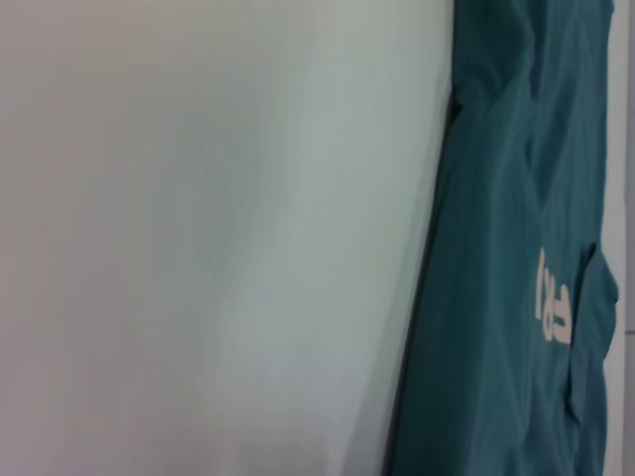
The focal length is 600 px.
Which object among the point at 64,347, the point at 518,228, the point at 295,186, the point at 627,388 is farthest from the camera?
the point at 627,388

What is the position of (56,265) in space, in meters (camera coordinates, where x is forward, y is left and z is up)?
(0.103, 0.043, -0.004)

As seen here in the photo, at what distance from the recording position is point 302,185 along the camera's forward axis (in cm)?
16.9

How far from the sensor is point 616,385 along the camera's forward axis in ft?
2.663

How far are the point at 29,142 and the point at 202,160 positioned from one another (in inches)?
1.63

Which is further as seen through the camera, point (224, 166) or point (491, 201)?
point (491, 201)

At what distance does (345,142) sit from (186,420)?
10.2cm

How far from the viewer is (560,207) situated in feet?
1.581

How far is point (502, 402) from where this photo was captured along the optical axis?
11.74 inches

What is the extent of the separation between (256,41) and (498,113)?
6.11 inches

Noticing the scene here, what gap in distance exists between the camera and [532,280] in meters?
0.337

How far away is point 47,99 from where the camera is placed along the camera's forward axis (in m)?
0.102

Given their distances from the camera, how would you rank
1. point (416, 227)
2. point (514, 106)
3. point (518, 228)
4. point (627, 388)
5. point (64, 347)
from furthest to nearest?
point (627, 388) > point (518, 228) > point (514, 106) > point (416, 227) > point (64, 347)

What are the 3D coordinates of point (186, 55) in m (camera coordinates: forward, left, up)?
(0.131, 0.027, 0.040)

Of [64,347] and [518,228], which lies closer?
[64,347]

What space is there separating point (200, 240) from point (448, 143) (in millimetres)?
169

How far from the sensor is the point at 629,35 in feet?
3.567

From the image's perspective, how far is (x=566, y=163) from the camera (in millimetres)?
504

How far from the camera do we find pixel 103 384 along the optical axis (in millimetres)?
110

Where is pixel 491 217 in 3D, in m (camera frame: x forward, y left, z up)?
(0.270, -0.080, 0.011)

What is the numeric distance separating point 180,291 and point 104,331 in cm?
2.0

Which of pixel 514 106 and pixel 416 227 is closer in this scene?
pixel 416 227

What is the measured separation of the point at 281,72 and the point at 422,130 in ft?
0.336
